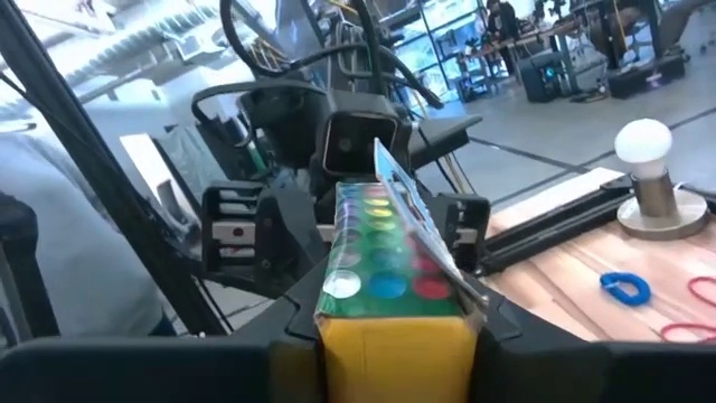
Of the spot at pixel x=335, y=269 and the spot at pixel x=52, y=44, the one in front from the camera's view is the spot at pixel x=335, y=269.
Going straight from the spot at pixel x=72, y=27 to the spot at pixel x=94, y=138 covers 388.9 centimetres.
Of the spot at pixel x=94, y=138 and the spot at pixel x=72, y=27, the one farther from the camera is the spot at pixel x=72, y=27.
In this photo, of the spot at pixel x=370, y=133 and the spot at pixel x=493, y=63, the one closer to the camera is the spot at pixel x=370, y=133.
